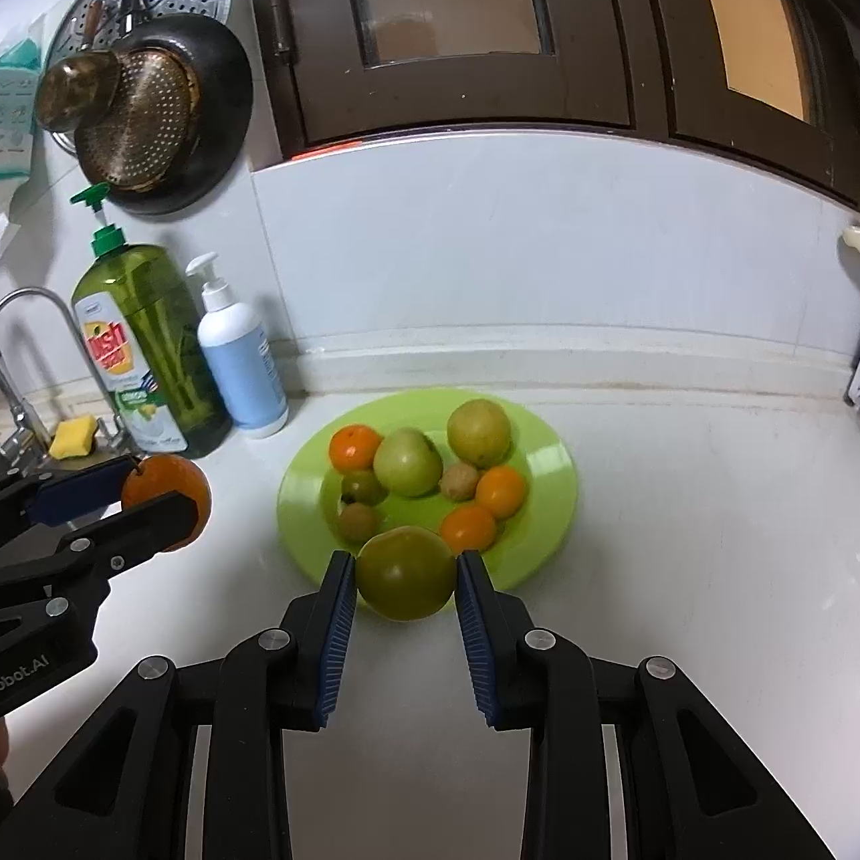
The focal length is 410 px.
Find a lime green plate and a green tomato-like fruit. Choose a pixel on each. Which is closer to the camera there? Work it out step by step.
Lime green plate: pixel (554, 459), depth ≈ 29.5 cm
Green tomato-like fruit: pixel (406, 573), depth ≈ 10.7 cm
Compare the depths: 10.7 < 29.5
Closer: green tomato-like fruit
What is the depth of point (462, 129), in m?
0.308
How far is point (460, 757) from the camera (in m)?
0.167
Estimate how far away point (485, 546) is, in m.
0.246
